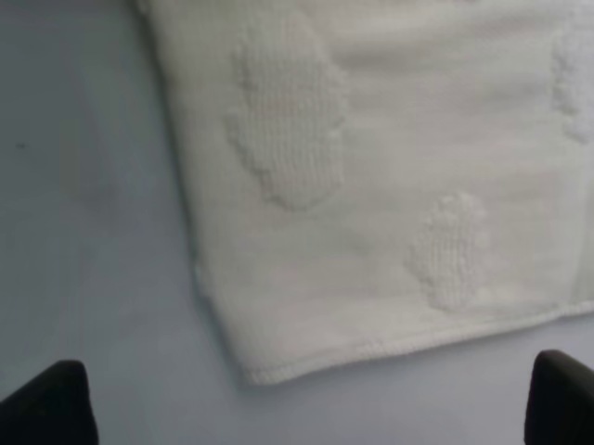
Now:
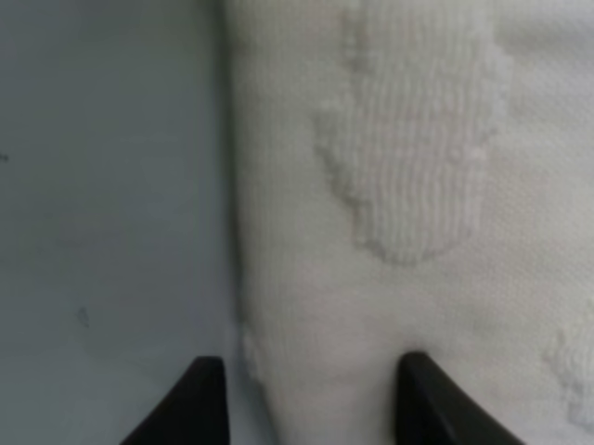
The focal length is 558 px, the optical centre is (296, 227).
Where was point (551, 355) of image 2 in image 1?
[408, 262]
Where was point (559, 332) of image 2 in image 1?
[410, 246]
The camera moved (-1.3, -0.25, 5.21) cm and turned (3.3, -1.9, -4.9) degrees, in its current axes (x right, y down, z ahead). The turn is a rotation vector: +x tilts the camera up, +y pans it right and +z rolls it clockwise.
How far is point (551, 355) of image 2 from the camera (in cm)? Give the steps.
Same point in image 1: (408, 262)
Lens distortion: small
With the camera's turn undone = (408, 262) rotated by (-3.3, 1.9, 4.9) degrees = (423, 305)
Shift in x = 423 - 551 = -128 px
Pixels from centre = 423 - 296 = 127 px
Depth = (focal length * move right - pixels from centre * move ahead) / shift = (558 * (-1.3) - 127 * 5.21) / (-128) = (-725.4 - 661.67) / (-128) = -1387.07 / (-128) = 10.8 cm
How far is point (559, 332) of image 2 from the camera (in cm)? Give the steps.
Same point in image 1: (410, 246)
Lens distortion: small
With the camera's turn undone = (410, 246) rotated by (-3.3, 1.9, 4.9) degrees = (426, 289)
Shift in x = 426 - 559 = -133 px
Pixels from centre = 426 - 296 = 130 px
Depth = (focal length * move right - pixels from centre * move ahead) / shift = (558 * (-1.3) - 130 * 5.21) / (-133) = (-725.4 - 677.3) / (-133) = -1402.7 / (-133) = 10.5 cm
